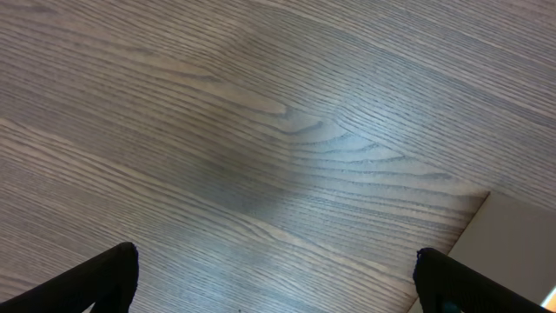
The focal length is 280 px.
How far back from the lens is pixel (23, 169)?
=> 0.301m
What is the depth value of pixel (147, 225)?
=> 0.306m
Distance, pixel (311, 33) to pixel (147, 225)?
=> 0.266m
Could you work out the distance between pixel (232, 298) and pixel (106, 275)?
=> 0.268m
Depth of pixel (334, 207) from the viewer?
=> 0.302m
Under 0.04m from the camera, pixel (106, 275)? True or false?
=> False
